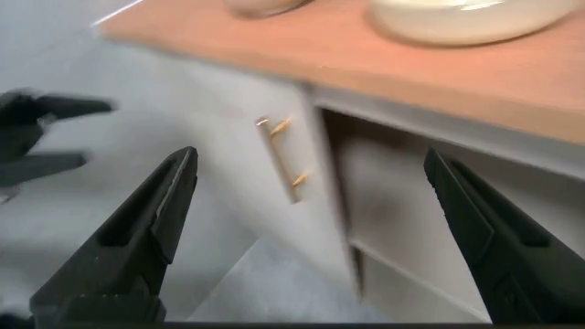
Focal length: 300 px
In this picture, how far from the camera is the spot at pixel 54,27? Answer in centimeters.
Its depth is about 46 cm.

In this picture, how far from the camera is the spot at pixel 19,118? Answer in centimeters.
Its depth is about 30 cm.

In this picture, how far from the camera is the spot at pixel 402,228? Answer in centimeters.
Its depth is about 50 cm.

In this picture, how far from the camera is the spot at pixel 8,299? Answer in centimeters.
Its depth is about 56 cm.

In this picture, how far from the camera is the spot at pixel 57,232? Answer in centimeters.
Its depth is about 58 cm.

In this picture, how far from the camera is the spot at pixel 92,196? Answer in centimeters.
Its depth is about 60 cm.

